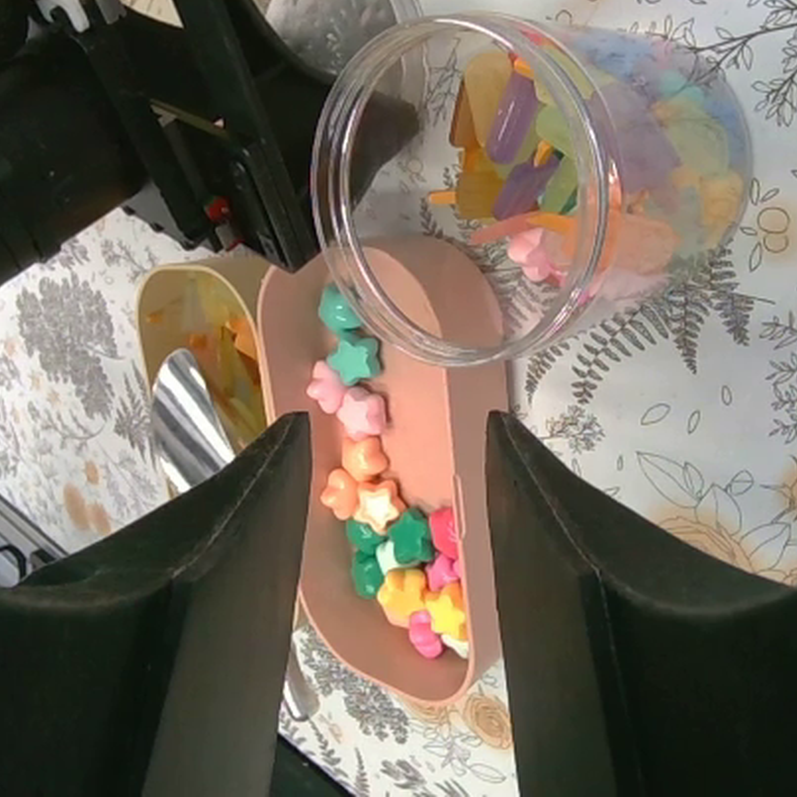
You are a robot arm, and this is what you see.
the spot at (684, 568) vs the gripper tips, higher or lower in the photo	lower
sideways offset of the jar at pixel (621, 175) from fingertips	right: 5 cm
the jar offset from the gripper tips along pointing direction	5 cm
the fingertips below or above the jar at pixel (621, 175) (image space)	below
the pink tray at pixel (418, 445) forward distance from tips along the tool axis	10 cm
